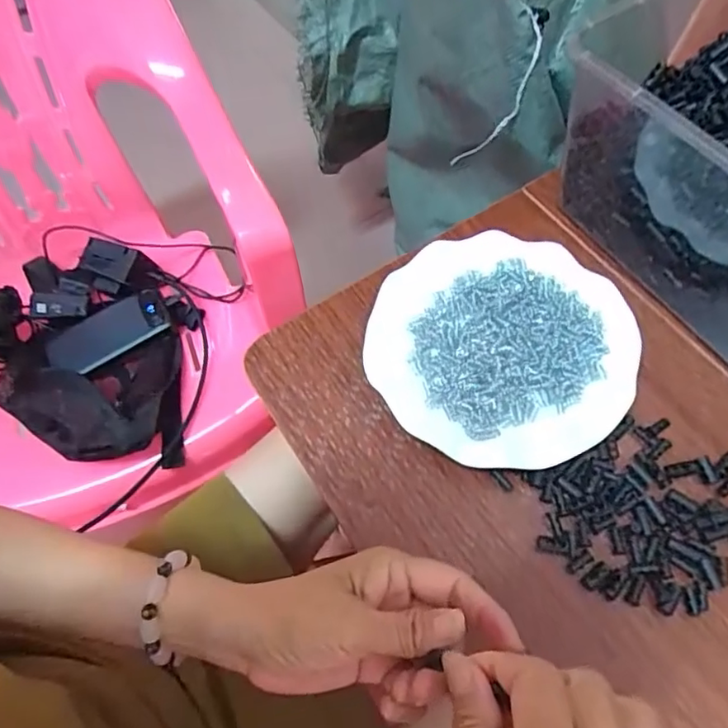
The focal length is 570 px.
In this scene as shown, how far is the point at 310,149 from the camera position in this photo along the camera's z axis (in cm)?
99.9

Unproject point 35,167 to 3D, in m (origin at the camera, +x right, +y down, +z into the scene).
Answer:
(-0.385, -0.231, 0.669)

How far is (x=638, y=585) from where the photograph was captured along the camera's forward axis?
343mm

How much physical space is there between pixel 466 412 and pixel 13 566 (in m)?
0.28

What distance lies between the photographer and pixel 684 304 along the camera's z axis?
412 mm

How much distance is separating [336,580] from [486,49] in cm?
46.6

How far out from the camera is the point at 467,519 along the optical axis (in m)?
0.38

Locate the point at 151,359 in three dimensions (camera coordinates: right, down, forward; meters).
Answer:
(-0.249, -0.005, 0.668)

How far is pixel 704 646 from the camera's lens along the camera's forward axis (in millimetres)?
333

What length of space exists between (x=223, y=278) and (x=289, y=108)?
0.38 m

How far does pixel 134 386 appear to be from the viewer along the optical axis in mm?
615

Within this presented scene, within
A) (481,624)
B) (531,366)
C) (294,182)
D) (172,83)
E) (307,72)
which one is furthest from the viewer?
(294,182)

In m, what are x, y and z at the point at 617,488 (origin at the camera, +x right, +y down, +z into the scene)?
(0.164, 0.080, 0.368)

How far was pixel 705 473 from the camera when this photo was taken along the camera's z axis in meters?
0.37

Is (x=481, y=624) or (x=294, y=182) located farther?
(x=294, y=182)

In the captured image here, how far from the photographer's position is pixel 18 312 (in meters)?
0.67

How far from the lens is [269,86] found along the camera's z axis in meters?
0.91

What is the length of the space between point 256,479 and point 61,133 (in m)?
0.48

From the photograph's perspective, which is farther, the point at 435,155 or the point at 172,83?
the point at 435,155

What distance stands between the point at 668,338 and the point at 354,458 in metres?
0.25

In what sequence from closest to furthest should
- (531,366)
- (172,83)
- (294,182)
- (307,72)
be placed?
1. (531,366)
2. (172,83)
3. (307,72)
4. (294,182)

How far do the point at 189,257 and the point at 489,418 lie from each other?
1.629 ft

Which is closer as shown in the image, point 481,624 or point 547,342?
point 481,624
